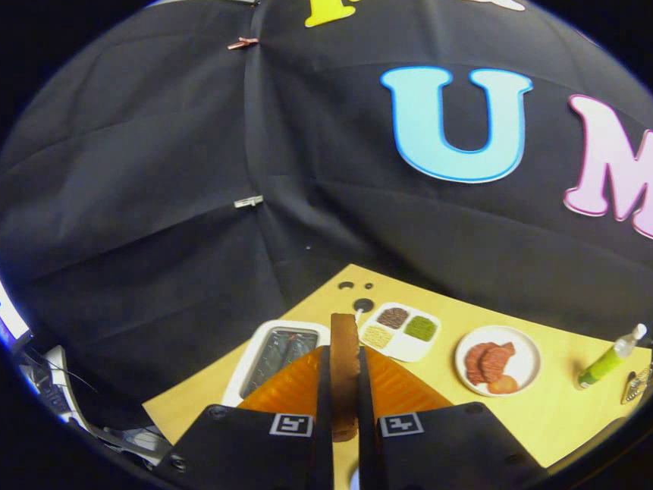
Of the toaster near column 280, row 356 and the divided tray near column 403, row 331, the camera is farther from the divided tray.
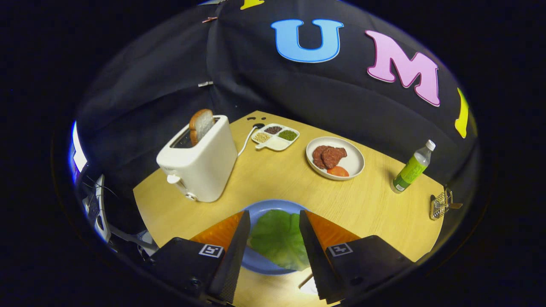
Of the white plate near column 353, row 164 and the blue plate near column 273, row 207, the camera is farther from the white plate.
